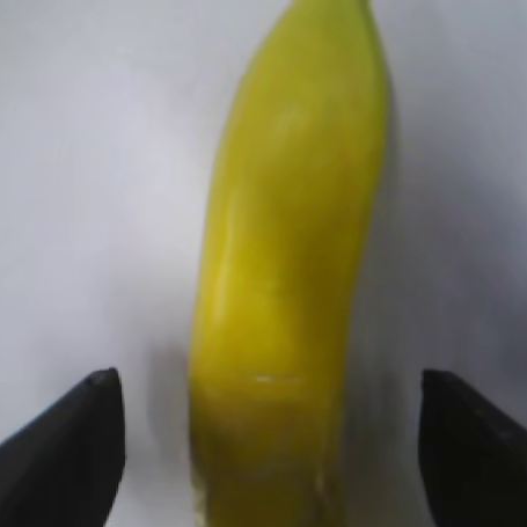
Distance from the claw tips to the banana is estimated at 54 mm.
